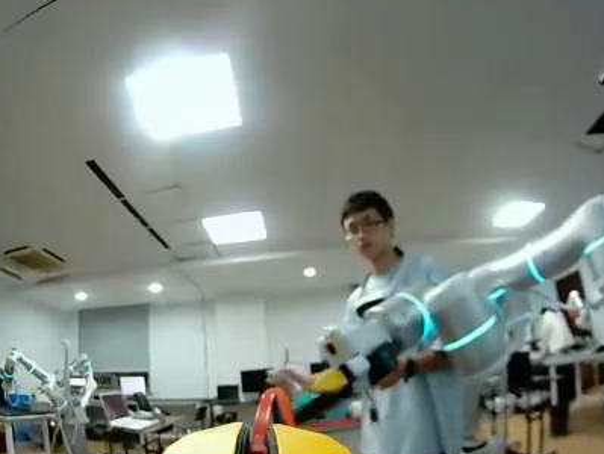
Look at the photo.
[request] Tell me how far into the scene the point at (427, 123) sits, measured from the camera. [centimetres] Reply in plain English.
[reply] The point at (427, 123) lies at roughly 223.2 cm from the camera.
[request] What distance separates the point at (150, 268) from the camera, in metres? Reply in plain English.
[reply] Along the camera's viewing axis, the point at (150, 268) is 3.806 m out.
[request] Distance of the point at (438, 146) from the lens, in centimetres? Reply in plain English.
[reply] The estimated depth of the point at (438, 146) from the camera is 249.4 cm.
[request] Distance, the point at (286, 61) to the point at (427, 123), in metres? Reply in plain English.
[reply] In the real scene, the point at (286, 61) and the point at (427, 123) are separated by 1.175 m, point to point.
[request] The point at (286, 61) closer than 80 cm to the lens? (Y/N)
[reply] N.
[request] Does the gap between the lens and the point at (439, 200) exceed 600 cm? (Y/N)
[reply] N.
